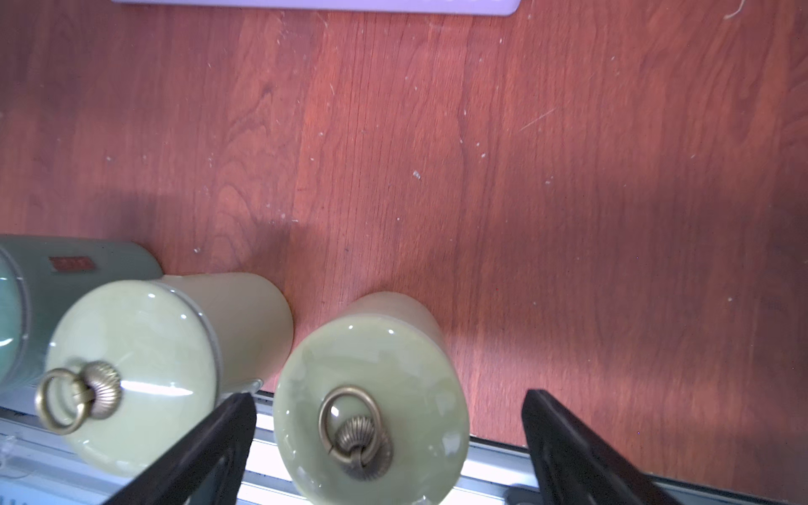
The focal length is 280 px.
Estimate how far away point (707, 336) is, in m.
0.17
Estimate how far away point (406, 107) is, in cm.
19.8
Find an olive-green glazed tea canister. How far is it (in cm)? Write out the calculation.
Position in the image: (371, 363)
Edge pixels: (275, 398), (465, 398)
Size in the image = 465 - 275 = 190 px
Physical size ≈ 7.2 cm
Distance from the camera = focal length * physical size / size in the image = 280 * 7.2 / 190 = 10.6 cm
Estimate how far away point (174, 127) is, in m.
0.21
